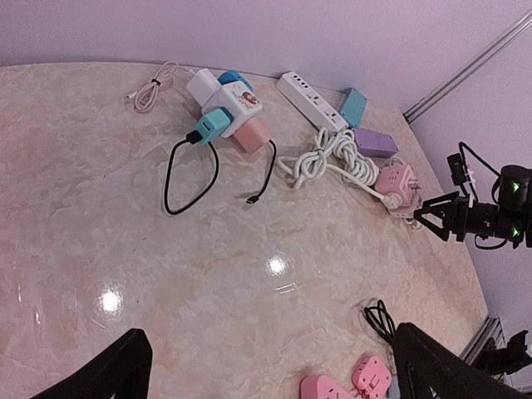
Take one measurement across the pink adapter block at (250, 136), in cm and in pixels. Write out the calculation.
Physical size ≈ 4.4 cm
Opposite edges: (241, 145), (263, 125)
Size in pixels = √((263 − 241)² + (145 − 125)²) = 30 px
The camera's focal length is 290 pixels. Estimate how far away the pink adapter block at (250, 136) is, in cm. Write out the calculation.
Depth = focal length × physical size ÷ size in pixels = 290 × 4.4 ÷ 30 = 42.5 cm
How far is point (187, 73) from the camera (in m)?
0.47
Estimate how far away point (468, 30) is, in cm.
55.0
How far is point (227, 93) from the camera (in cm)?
37.0
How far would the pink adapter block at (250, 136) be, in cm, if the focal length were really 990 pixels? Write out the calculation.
Depth = focal length × physical size ÷ size in pixels = 990 × 4.4 ÷ 30 = 145.2 cm
